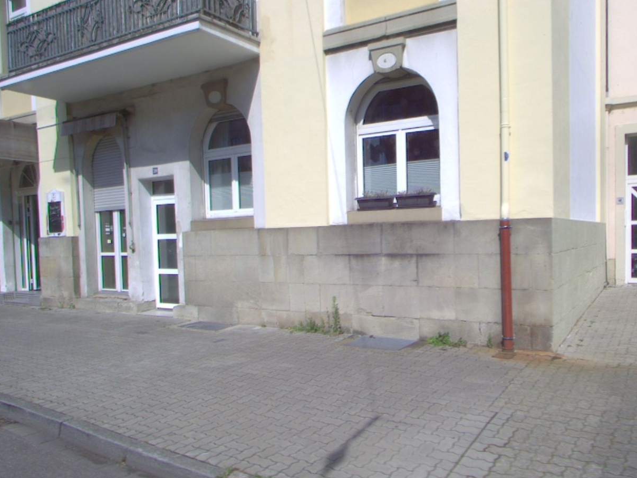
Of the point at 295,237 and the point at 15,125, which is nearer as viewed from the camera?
the point at 295,237

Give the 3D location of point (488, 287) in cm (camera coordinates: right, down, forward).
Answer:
(211, 58, 620)

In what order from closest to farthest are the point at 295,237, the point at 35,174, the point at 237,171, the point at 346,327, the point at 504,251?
1. the point at 504,251
2. the point at 346,327
3. the point at 295,237
4. the point at 237,171
5. the point at 35,174

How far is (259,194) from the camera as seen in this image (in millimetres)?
8622

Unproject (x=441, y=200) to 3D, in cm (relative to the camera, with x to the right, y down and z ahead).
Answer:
(172, -51, 711)

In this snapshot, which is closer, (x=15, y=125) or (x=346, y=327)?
(x=346, y=327)

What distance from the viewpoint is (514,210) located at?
20.0 ft

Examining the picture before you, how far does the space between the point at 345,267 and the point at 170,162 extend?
14.0ft

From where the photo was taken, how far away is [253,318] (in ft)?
28.1

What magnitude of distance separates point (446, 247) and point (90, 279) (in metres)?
8.15

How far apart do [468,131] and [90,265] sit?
28.2ft

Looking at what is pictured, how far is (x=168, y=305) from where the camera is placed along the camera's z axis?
10.5 m

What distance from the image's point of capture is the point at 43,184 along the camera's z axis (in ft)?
40.1

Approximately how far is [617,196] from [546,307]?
20.7ft

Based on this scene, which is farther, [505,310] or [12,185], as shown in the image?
[12,185]

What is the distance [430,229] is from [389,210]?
0.74m

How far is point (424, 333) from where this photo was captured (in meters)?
6.75

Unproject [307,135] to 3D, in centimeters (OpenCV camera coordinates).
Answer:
(-14, -149, 791)

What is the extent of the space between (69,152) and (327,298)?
23.2ft

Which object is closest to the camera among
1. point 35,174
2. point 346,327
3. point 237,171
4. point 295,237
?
point 346,327

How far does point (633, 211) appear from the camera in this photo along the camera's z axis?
10.5 meters

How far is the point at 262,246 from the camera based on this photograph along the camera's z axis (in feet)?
27.5

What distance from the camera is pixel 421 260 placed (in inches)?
267
